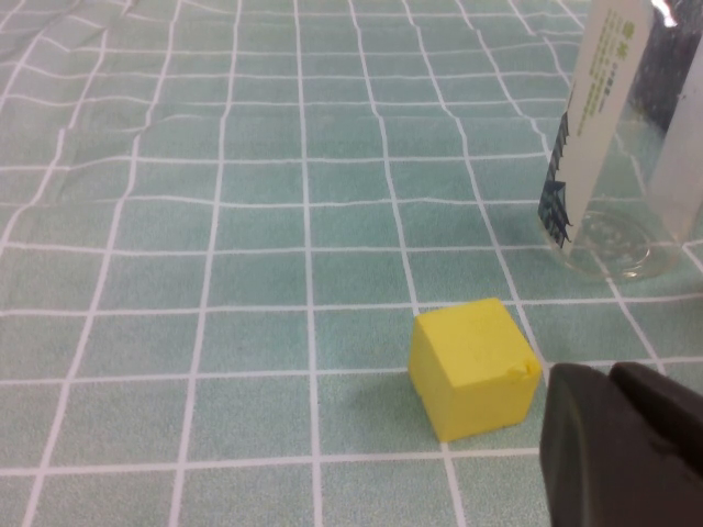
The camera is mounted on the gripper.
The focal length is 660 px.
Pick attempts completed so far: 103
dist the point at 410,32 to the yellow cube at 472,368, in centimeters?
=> 38.0 centimetres
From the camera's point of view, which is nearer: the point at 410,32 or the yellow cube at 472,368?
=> the yellow cube at 472,368
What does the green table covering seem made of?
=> Fabric
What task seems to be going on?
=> The robot seems to be moving to pick up the yellow cube.
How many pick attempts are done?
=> 103 pick attempts
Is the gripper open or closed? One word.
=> Closed
